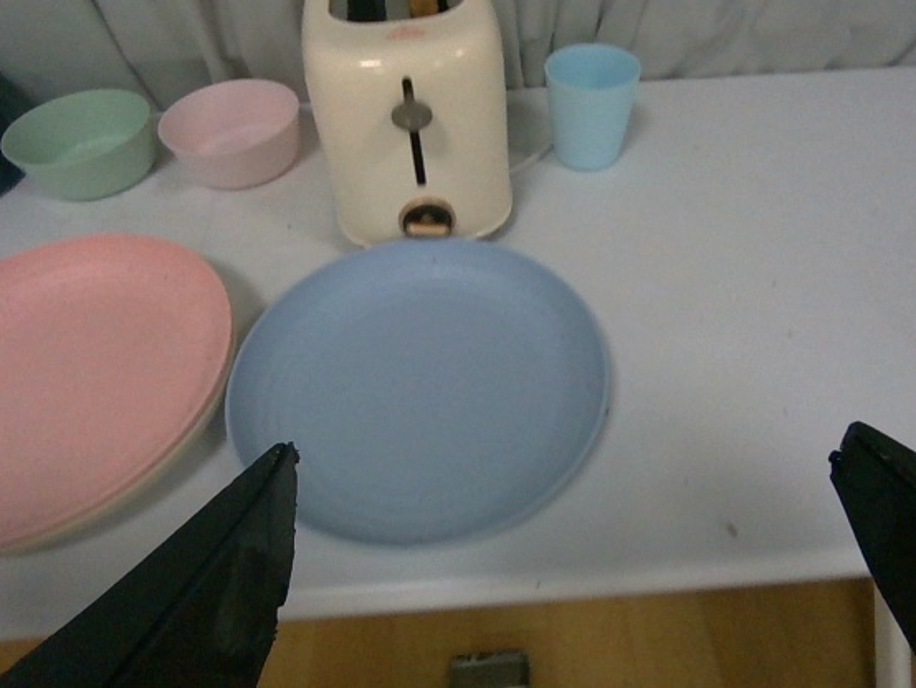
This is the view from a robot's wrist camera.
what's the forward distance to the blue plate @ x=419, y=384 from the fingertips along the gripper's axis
25.5 centimetres
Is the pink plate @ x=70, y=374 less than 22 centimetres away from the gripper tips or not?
no
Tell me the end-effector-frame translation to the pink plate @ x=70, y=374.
left 28.0 centimetres, then down 18.7 centimetres, then forward 26.8 centimetres
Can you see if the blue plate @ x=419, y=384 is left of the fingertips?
yes
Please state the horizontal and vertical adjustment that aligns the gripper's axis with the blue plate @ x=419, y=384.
left 5.0 centimetres, then down 18.4 centimetres
